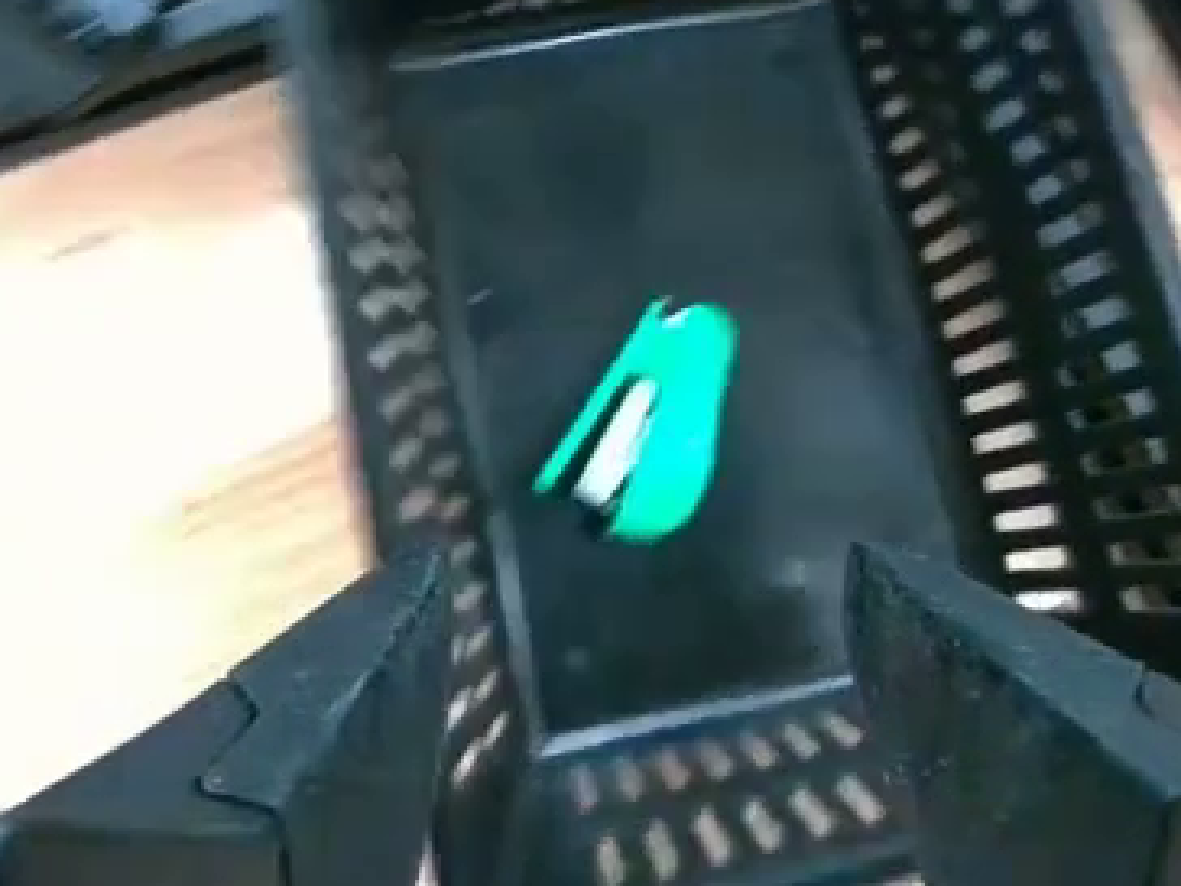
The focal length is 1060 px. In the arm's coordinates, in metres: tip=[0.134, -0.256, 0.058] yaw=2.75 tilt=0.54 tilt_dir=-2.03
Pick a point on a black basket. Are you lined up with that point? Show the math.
Black basket: pixel (699, 53)
Spot straight below the gripper: (604, 586)
Gap right in the picture ≈ 0.018 m
Gap up in the picture ≈ 0.098 m
Picture right, in the arm's axes = (cos(yaw), sin(yaw)) = (cos(2.75), sin(2.75)) = (-0.924, 0.382)
Picture up, in the arm's axes = (-sin(yaw), cos(yaw)) = (-0.382, -0.924)
Move = gap right × picture right + gap up × picture up = 0.018 × (-0.924, 0.382) + 0.098 × (-0.382, -0.924) = (-0.054, -0.084) m
New position = tip + move = (0.134, -0.256) + (-0.054, -0.084) = (0.080, -0.340) m
Distance to move = √((-0.054)² + (-0.084)²) = 0.100 m
Lined up (within 0.02 m)? 0.100 ≥ 0.02, so no
